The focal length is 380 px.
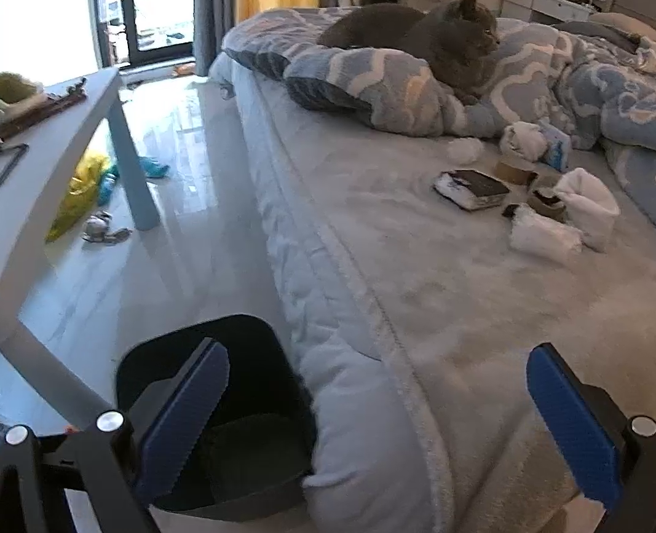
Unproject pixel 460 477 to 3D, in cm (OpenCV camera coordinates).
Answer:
(8.2, 14.2, 21.1)

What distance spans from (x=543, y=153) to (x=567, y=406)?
0.489 metres

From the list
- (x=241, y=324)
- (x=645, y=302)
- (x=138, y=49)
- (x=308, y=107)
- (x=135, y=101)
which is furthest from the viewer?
(x=138, y=49)

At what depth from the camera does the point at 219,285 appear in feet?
2.850

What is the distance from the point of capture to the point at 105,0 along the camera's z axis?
155.7 centimetres

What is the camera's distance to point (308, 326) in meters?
0.389

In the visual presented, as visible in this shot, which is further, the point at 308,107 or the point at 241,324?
the point at 308,107

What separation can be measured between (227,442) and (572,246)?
0.598 metres

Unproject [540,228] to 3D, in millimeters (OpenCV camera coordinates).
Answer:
(181, -30, 285)

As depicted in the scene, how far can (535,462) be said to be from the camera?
202 millimetres

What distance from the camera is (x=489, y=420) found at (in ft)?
0.721

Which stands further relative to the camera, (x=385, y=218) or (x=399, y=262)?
(x=385, y=218)

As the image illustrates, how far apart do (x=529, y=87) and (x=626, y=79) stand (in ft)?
0.552

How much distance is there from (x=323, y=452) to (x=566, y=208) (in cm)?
35.6

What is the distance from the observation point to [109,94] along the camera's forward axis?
62.8 cm

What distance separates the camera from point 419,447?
0.749ft

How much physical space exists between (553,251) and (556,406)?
0.250 metres

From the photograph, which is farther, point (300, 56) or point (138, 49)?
point (138, 49)

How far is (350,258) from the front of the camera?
0.329 metres

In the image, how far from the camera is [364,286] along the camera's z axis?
30.6cm

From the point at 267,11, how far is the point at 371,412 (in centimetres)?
112.0

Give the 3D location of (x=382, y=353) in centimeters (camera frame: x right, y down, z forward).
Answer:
(3.9, 6.3, 26.8)

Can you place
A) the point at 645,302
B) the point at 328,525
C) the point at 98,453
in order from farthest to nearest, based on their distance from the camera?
the point at 328,525
the point at 645,302
the point at 98,453
